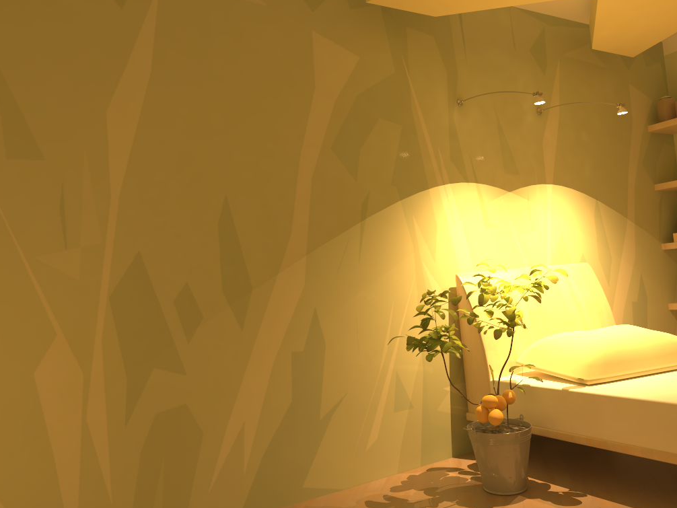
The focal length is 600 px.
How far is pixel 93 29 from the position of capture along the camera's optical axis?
2226mm

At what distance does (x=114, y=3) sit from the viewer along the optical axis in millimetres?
2273

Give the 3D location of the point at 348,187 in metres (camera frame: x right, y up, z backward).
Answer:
(0.04, 0.31, -2.75)

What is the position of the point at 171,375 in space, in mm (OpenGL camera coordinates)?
(-632, -459, -2262)

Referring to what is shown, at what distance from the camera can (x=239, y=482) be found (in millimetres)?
2361

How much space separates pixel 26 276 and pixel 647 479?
8.15 ft

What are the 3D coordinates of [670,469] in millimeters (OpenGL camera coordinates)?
(1385, -901, -2494)

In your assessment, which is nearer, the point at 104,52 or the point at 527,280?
the point at 104,52

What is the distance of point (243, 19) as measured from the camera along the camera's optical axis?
2551mm

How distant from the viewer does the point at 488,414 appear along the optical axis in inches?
93.7

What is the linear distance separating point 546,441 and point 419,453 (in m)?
0.72

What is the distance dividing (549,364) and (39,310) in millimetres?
2093

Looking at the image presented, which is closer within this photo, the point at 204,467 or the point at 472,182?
the point at 204,467

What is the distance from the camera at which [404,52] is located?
2.99 meters

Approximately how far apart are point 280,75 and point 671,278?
3.01 m

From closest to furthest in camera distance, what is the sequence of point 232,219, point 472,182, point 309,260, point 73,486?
point 73,486 < point 232,219 < point 309,260 < point 472,182

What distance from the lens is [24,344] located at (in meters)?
2.02

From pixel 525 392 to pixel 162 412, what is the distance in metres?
1.53

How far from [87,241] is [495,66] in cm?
236

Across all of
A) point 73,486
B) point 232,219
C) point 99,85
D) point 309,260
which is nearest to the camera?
point 73,486

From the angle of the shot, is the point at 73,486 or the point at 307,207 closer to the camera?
the point at 73,486

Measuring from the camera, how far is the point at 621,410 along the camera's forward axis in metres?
2.23

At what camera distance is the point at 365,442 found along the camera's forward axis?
267cm
